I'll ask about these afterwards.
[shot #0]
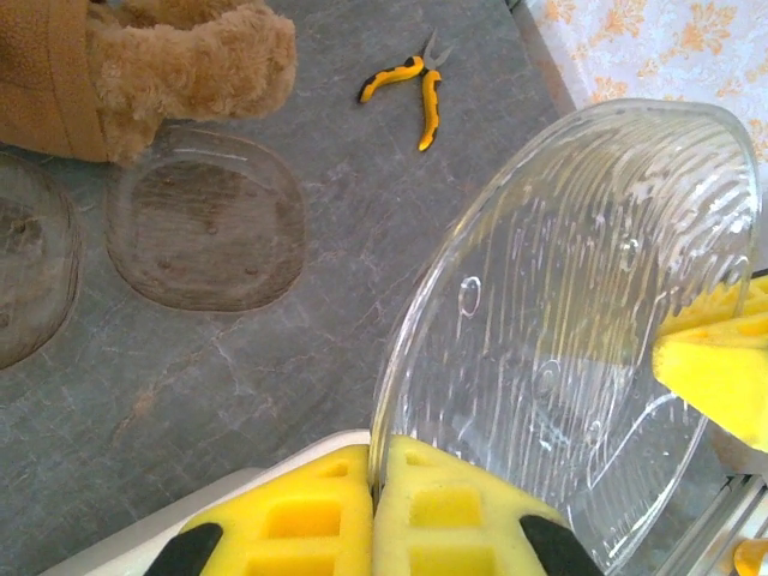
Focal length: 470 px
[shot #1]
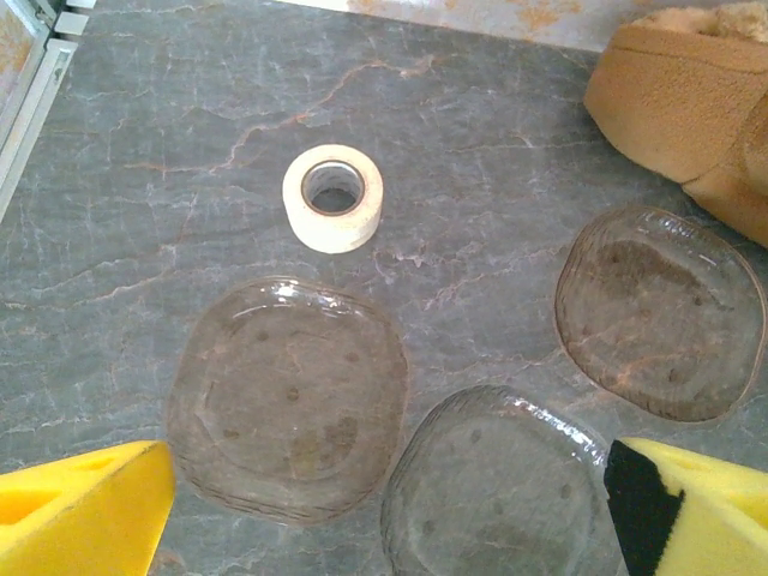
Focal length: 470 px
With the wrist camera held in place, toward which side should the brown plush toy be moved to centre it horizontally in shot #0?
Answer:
right
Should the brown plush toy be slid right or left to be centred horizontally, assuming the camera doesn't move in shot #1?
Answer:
left
